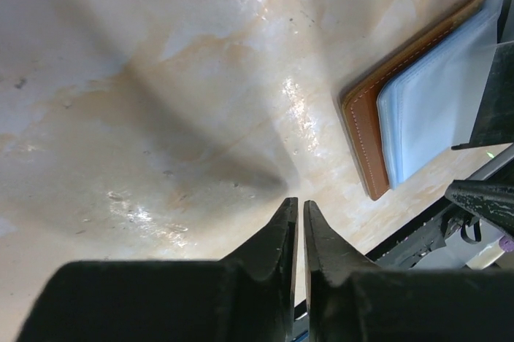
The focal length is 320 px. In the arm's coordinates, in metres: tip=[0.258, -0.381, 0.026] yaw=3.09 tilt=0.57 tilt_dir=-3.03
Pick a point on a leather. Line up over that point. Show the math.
Leather: at (358, 107)
Where the gripper would land: (286, 192)
Error right in the image ≈ 0.032 m
Error up in the image ≈ 0.044 m
Image right, in the arm's axes = (cos(yaw), sin(yaw)) = (cos(3.09), sin(3.09)) = (-0.999, 0.052)
Image up, in the arm's axes = (-sin(yaw), cos(yaw)) = (-0.052, -0.999)
Move = error right × image right + error up × image up = 0.032 × (-0.999, 0.052) + 0.044 × (-0.052, -0.999) = (-0.034, -0.042) m
New position = tip + move = (0.258, -0.381) + (-0.034, -0.042) = (0.224, -0.423) m
Length of the move = √((-0.034)² + (-0.042)²) = 0.054 m
Already lined up (within 0.02 m)? 0.054 ≥ 0.02, so no
